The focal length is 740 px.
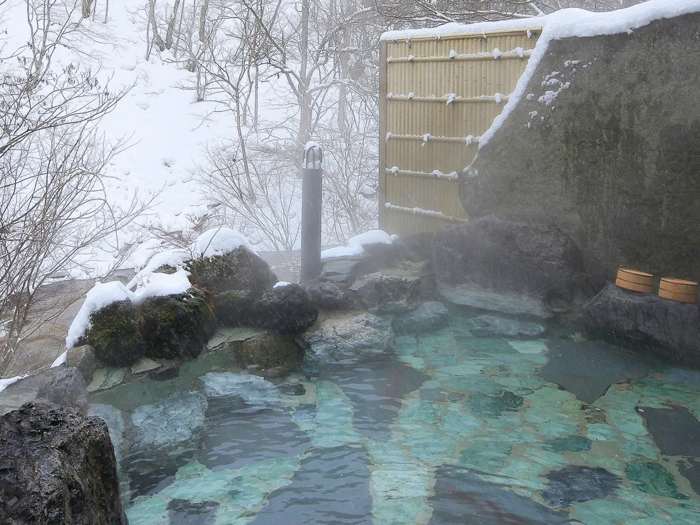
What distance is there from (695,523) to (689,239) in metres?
3.14

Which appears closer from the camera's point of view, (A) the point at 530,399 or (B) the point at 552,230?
(A) the point at 530,399

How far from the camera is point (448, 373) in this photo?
5.82 metres

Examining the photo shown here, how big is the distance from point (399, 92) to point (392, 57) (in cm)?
44

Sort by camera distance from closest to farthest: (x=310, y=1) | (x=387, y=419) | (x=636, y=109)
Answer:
(x=387, y=419) < (x=636, y=109) < (x=310, y=1)

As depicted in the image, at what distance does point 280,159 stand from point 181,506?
11124mm

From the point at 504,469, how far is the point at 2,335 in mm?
3915

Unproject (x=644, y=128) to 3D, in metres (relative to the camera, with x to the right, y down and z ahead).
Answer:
(2.53, -1.16, 6.57)

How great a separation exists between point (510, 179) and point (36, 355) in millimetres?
4708

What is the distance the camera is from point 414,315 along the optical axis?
6.93m

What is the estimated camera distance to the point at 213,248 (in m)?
6.41

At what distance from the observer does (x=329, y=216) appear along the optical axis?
13763 millimetres

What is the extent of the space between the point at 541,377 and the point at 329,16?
1083cm

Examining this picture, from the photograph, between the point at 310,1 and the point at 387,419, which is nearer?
the point at 387,419

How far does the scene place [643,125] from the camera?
6.58m

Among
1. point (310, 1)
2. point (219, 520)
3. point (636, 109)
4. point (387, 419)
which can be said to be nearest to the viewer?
point (219, 520)

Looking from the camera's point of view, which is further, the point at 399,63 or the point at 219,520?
the point at 399,63

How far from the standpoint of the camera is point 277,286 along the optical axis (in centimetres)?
643

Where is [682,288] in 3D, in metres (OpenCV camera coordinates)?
(2.69, 0.21, 6.19)

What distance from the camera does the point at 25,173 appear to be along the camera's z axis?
9.95 metres

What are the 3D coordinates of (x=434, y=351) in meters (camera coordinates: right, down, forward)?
(0.70, 0.75, 6.30)

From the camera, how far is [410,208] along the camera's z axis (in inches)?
355

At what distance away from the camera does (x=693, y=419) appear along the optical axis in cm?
502
